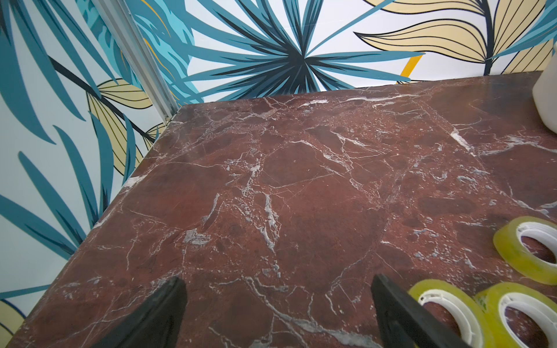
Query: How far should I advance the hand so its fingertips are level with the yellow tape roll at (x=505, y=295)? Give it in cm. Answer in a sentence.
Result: The remaining forward travel before the fingers are even with the yellow tape roll at (x=505, y=295) is 2.2 centimetres.
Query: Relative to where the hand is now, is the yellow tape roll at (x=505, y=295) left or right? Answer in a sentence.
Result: With respect to the fingers, the yellow tape roll at (x=505, y=295) is located on the right.
